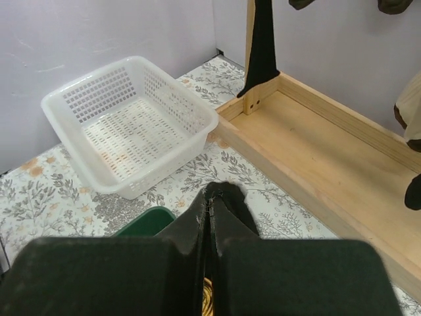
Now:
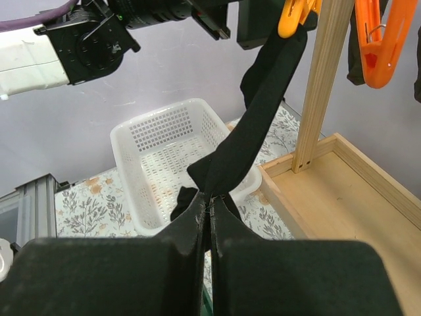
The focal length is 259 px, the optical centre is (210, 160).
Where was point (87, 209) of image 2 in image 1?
[31, 193]
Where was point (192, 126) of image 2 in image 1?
[134, 88]
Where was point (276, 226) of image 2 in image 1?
[240, 164]
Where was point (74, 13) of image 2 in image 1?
moved
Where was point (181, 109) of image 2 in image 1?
[118, 70]
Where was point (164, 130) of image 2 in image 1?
[104, 96]
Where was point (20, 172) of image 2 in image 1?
out of view
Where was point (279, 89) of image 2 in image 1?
moved
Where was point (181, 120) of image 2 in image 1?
[121, 83]
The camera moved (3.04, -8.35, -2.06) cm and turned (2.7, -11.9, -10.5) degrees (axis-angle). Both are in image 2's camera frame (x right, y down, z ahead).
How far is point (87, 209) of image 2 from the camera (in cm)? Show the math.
Same point in image 1: (31, 193)
Lens distortion: small
Corrected for the turn = (31, 193) rotated by (-2.7, 11.9, 10.5) degrees = (97, 176)
Parallax in y = 176 - 209 = -33 px
Pixels from centre = 176 - 160 = 16 px
Depth = (focal length · move down - pixels from centre · move ahead) / parallax = (259 · (-8.35) - 16 · (-2.06)) / (-33) = (-2162.65 - (-32.96)) / (-33) = -2129.69 / (-33) = 64.5 cm
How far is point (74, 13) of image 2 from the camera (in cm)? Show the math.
Same point in image 1: it moved, so can't triangulate
Depth by eye ≈ 24.9 cm
